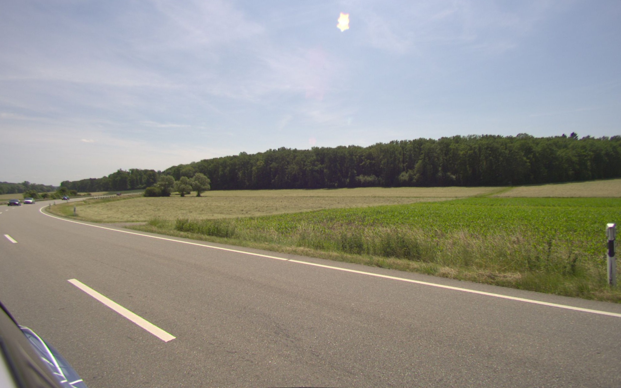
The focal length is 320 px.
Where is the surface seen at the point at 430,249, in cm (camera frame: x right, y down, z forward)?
(322, 141, 830)

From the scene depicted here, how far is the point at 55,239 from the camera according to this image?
1252 centimetres

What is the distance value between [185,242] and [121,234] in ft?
16.0

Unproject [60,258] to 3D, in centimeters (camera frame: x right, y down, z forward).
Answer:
(-628, 164, 828)

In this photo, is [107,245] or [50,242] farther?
[50,242]

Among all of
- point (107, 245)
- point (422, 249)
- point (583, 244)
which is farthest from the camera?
point (583, 244)

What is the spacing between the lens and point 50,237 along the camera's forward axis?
1331 cm

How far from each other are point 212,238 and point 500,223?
1814 cm

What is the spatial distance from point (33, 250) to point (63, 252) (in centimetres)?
145

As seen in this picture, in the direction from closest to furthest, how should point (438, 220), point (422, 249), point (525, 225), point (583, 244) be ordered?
point (422, 249)
point (583, 244)
point (525, 225)
point (438, 220)

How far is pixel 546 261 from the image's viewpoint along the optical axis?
271 inches

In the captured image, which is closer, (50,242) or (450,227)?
(50,242)

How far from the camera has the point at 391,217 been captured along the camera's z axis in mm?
25715

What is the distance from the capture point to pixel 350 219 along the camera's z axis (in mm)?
24784

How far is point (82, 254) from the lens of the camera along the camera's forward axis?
344 inches

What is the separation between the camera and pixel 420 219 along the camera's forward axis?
2465cm

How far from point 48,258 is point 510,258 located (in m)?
11.1

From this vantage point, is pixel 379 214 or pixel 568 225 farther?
pixel 379 214

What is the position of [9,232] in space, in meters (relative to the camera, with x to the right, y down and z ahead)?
(-14.16, 1.87, 15.41)

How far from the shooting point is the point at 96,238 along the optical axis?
42.1 feet

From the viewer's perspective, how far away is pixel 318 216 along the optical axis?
27.7 meters

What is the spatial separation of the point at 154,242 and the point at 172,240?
0.60 meters

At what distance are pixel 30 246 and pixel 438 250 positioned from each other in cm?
1276
